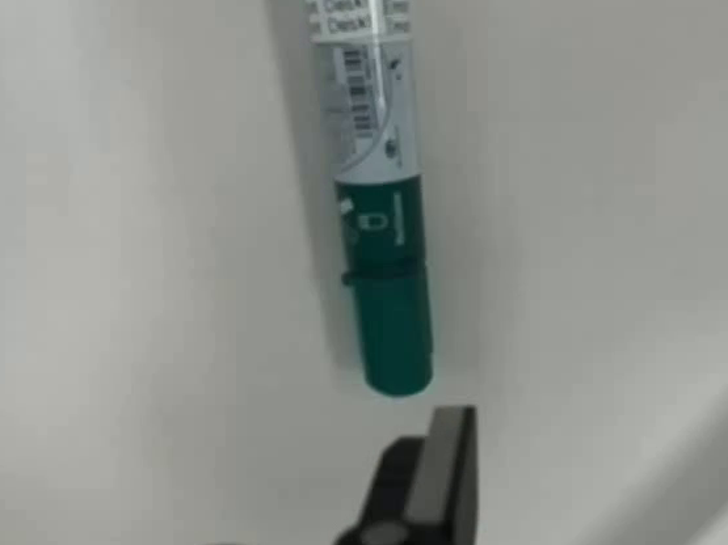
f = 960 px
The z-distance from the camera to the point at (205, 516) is 266mm.
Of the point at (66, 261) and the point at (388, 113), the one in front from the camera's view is the point at (388, 113).
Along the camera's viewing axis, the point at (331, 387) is 255mm out.
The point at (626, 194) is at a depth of 235mm.
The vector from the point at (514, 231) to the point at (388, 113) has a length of 47mm.
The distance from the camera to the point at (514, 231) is 240mm.
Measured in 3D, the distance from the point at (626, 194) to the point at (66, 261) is 137mm.
